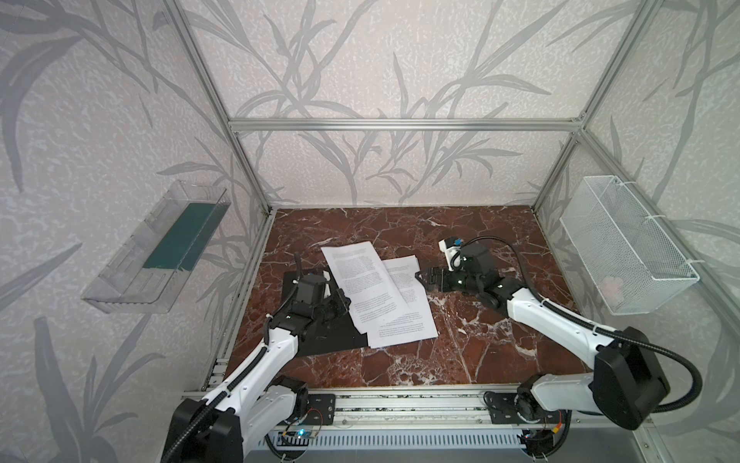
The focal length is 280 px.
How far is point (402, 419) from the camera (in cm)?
74.3
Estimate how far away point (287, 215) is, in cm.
121.3
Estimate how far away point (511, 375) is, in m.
0.819
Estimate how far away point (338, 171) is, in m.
1.135
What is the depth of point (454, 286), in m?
0.734
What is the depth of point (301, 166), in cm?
111.5
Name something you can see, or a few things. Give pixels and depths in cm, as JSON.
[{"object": "green circuit board", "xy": [305, 434], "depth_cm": 71.8}, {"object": "aluminium cage frame", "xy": [222, 384], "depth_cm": 45.5}]
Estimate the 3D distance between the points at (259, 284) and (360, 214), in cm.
47.7
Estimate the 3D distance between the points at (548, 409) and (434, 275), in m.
0.379
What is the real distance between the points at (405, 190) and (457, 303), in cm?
51.7
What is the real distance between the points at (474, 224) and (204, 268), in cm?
98.7
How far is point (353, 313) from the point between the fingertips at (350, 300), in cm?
3.8
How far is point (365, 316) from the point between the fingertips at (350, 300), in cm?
6.9
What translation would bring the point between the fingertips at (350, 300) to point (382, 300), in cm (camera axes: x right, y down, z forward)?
9.4, 1.7, 6.9
